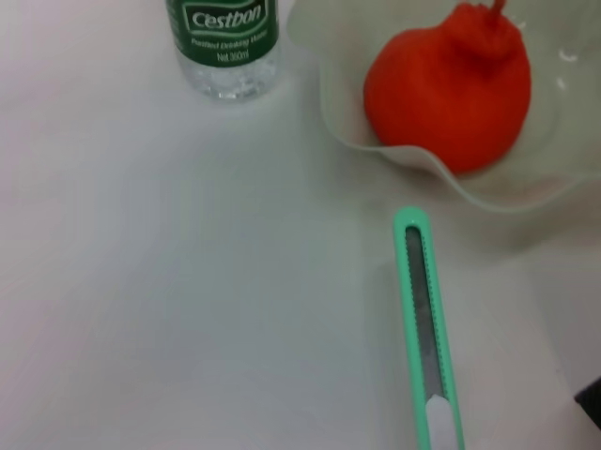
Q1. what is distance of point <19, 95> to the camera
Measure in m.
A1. 0.336 m

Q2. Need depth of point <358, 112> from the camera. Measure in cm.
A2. 29.3 cm

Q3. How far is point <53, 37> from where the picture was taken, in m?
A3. 0.363 m

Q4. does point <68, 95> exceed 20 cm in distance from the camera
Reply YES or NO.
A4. YES

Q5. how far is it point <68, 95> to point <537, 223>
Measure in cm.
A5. 27.2 cm

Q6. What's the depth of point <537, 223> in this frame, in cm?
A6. 29.1 cm

